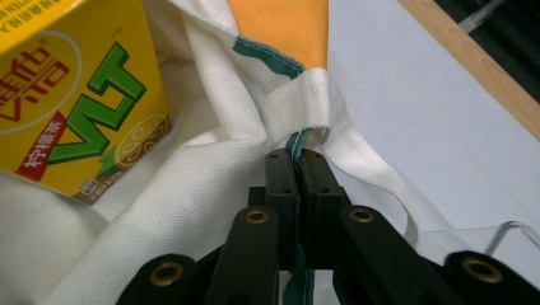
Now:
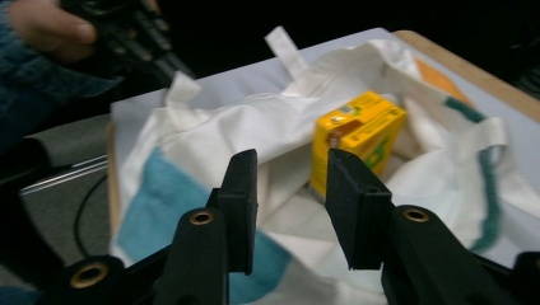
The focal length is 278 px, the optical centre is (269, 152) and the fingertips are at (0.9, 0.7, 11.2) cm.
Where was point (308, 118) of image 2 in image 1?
out of view
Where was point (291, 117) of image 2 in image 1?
out of view
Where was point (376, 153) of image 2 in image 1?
[114, 86]
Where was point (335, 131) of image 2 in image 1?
out of view
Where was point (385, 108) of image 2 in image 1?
out of view
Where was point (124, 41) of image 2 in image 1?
out of view
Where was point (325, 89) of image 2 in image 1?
out of view
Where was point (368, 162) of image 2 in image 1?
[101, 108]
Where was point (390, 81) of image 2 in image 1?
out of view
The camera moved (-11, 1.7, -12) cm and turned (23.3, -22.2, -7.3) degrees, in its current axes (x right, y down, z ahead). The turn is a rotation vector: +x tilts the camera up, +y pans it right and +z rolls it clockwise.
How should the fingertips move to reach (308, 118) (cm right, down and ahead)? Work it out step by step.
Match in image 1: out of view, so can't triangulate
Depth by eye ≈ 26.7 cm
Right of the camera = (x − centre x) × depth / focal length = (308 − 269) × 26.7 / 278 = 3.7 cm
Down from the camera = (y − centre y) × depth / focal length = (118 − 152) × 26.7 / 278 = -3.3 cm
From the fingertips = (right, down, depth) − fingertips = (3.7, -3.3, 26.7) − (0.9, 0.7, 11.2) = (2.8, -4.0, 15.5) cm
Between the fingers? no
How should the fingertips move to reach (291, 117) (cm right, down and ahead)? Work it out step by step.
Match in image 1: out of view, so can't triangulate
Depth by eye ≈ 27.1 cm
Right of the camera = (x − centre x) × depth / focal length = (291 − 269) × 27.1 / 278 = 2.1 cm
Down from the camera = (y − centre y) × depth / focal length = (117 − 152) × 27.1 / 278 = -3.4 cm
From the fingertips = (right, down, depth) − fingertips = (2.1, -3.4, 27.1) − (0.9, 0.7, 11.2) = (1.2, -4.1, 15.9) cm
Between the fingers? no
